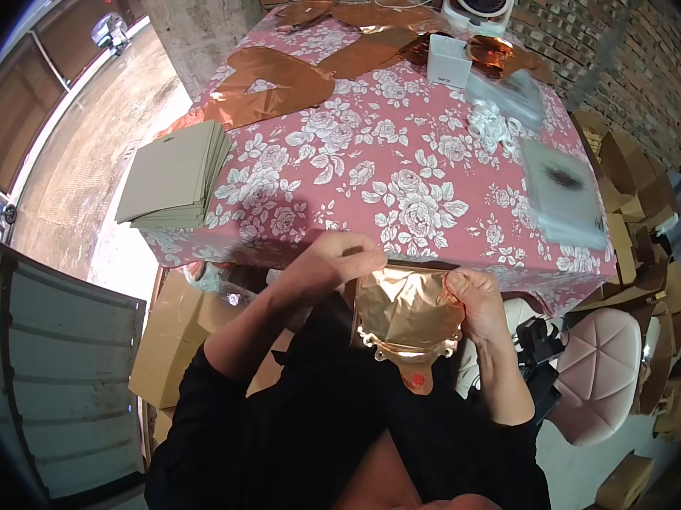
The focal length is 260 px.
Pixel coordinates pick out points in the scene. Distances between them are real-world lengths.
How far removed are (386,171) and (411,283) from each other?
0.188 metres

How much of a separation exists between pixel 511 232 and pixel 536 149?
23.5cm

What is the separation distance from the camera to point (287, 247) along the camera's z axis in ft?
1.258

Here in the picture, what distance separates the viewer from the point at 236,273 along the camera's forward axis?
0.665 m

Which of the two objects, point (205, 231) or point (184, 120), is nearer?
point (205, 231)

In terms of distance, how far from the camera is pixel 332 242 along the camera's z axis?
284 millimetres

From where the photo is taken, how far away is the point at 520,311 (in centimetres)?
61.7

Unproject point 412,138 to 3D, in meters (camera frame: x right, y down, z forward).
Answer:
(0.125, -0.202, 0.410)

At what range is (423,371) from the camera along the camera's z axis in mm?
275

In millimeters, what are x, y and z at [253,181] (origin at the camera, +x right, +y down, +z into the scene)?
(-141, -117, 394)

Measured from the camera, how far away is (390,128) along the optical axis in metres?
0.418

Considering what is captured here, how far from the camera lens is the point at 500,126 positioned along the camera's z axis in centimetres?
39.2

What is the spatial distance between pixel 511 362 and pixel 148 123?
3.322 metres

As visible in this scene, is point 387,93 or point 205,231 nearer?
point 205,231

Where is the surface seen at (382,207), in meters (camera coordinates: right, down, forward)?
(0.060, -0.068, 0.374)

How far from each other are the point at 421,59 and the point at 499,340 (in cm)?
63.9

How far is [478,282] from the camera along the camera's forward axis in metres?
0.293

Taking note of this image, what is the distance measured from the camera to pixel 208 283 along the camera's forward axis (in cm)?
70.4

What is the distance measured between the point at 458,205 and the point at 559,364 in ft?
2.277

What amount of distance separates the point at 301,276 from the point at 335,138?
0.882ft
